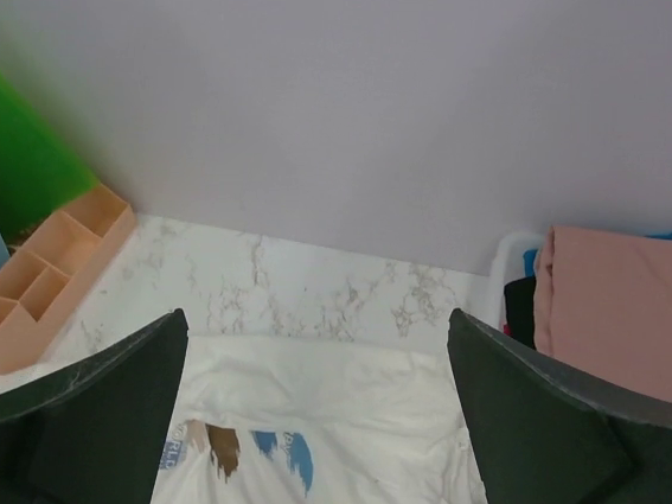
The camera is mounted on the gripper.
Seen from the camera, the surface at column 173, row 389 lies at a depth of 0.13 metres.
Measured from the camera, the surface at column 177, row 146 is 0.67 metres away.
From where the picture was taken, the surface at column 69, row 0 is about 0.54 metres away.
From the viewpoint of this photo, the surface at column 237, row 253 is 0.73 metres away.
The straight-line distance between the surface at column 14, row 310 and the surface at column 664, row 13 is 0.75 metres.
The depth of the surface at column 14, row 310 is 0.55 metres.
The direct distance between the surface at column 177, row 146 and the surface at column 173, row 389 works out to 0.60 metres.
